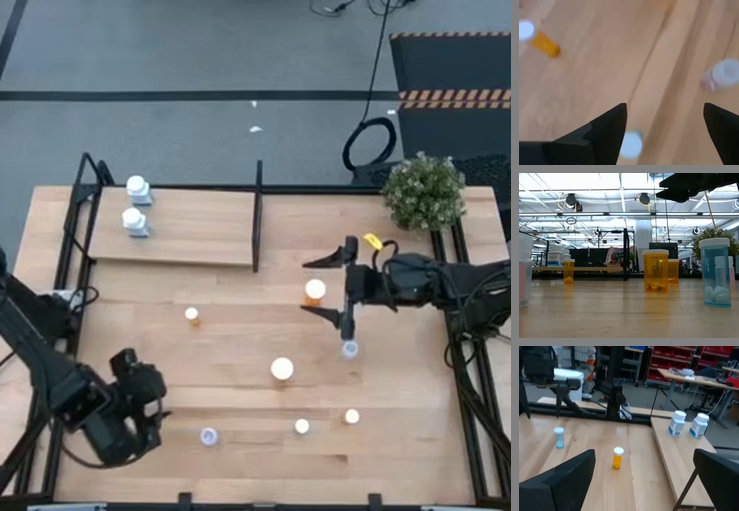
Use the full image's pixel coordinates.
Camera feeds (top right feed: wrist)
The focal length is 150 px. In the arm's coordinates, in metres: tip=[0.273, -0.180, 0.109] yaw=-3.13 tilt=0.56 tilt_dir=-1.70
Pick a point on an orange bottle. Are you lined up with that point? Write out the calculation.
Orange bottle: pixel (537, 39)
Going straight down, the gripper lands at: (651, 112)
Offset right in the image ≈ -0.152 m
Offset up in the image ≈ 0.093 m
Image right, in the arm's axes = (cos(yaw), sin(yaw)) = (cos(-3.13), sin(-3.13)) = (-1.000, -0.012)
Image up, in the arm's axes = (-sin(yaw), cos(yaw)) = (0.012, -1.000)
Move = offset right × image right + offset up × image up = -0.152 × (-1.000, -0.012) + 0.093 × (0.012, -1.000) = (0.153, -0.091) m
New position = tip + move = (0.273, -0.180) + (0.153, -0.091) = (0.426, -0.271) m
Distance to move = √(0.153² + (-0.091)²) = 0.178 m
Lined up (within 0.02 m)? 0.178 ≥ 0.02, so no
